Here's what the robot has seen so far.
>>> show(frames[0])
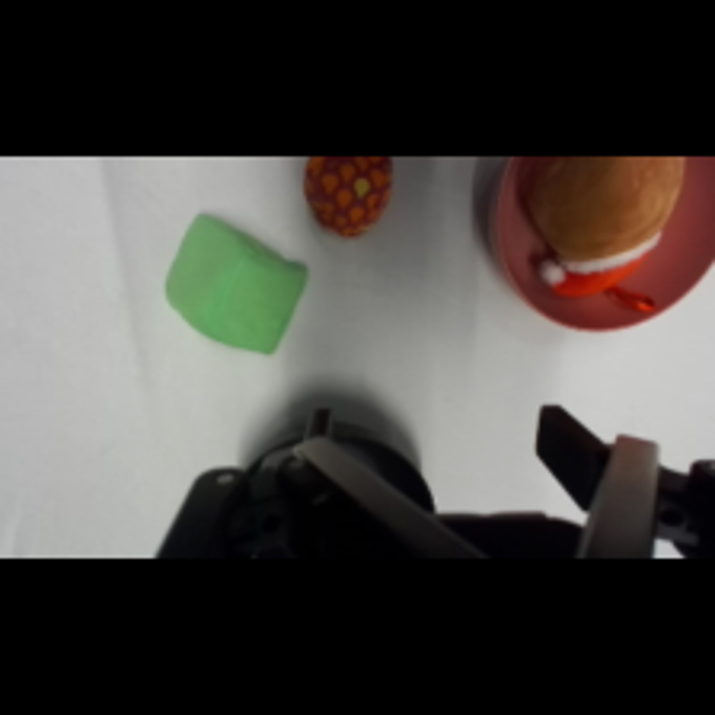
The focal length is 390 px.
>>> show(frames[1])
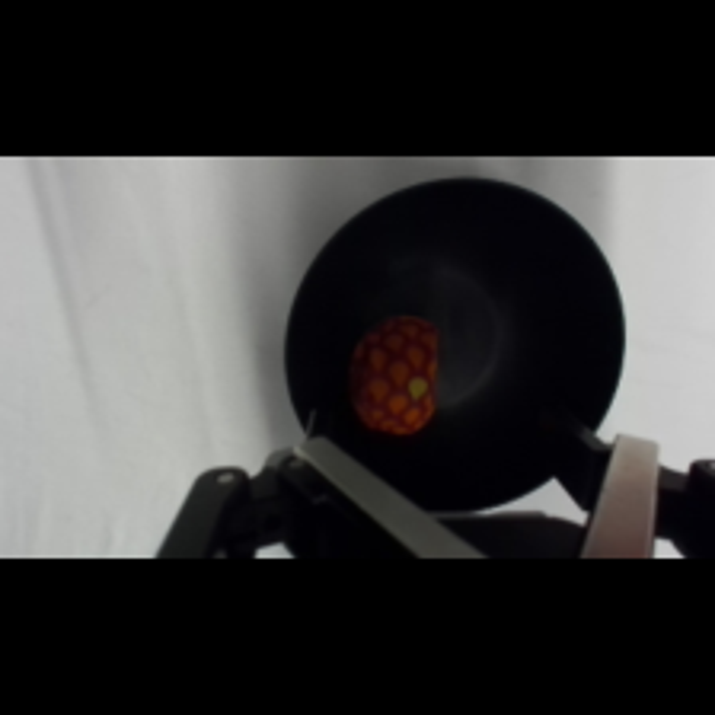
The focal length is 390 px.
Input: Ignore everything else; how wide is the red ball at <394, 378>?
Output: 5.2 cm
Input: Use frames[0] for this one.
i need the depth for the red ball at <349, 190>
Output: 26.3 cm
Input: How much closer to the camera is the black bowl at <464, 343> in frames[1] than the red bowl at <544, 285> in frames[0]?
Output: 7.5 cm
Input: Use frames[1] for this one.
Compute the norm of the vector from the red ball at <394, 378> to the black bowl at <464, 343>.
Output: 5.4 cm
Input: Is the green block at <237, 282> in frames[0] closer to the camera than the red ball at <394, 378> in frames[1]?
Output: no
